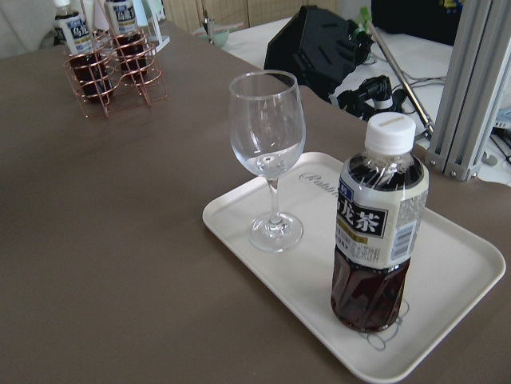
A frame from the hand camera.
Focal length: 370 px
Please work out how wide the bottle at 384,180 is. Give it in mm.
61 millimetres

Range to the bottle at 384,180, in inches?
10.1 inches

